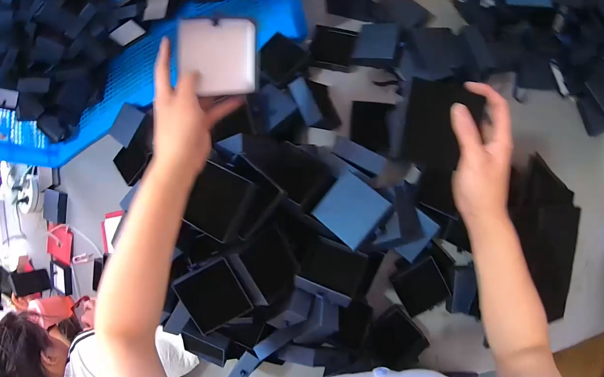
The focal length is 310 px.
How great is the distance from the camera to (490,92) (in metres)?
0.251

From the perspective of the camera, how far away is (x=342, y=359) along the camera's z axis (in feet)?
1.526

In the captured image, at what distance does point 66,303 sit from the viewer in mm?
668

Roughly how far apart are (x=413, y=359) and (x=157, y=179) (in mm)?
537

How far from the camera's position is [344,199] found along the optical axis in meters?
0.442

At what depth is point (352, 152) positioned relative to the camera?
489 millimetres

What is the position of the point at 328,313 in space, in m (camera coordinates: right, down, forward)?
(0.037, 0.180, 0.410)

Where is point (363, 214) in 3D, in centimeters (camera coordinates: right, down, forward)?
(8.7, 3.6, 42.1)

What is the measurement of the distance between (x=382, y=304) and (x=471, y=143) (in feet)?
1.320

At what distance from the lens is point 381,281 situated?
550 millimetres

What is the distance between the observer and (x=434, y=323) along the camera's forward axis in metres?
0.518

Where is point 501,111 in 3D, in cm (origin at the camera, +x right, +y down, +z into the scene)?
(19.6, -8.2, 24.8)

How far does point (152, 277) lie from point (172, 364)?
392 mm

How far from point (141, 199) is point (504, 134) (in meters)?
0.359

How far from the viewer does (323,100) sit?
57.2 centimetres

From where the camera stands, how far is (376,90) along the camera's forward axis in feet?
1.773
